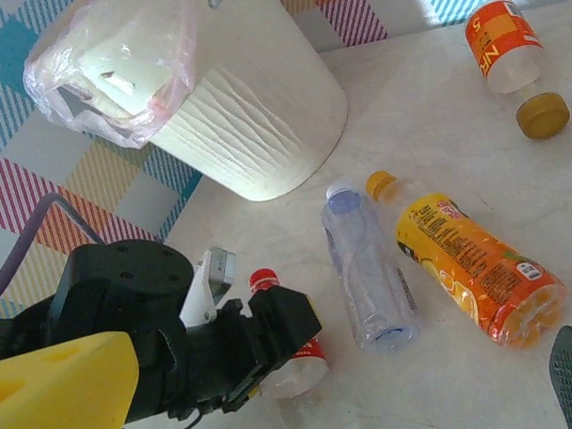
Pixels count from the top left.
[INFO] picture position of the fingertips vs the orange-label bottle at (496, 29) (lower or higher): lower
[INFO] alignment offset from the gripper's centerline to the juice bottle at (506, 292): right 107 mm and down 104 mm
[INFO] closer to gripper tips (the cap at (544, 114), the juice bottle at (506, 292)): the juice bottle
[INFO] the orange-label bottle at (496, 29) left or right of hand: right
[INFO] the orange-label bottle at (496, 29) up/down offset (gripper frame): up 37 mm
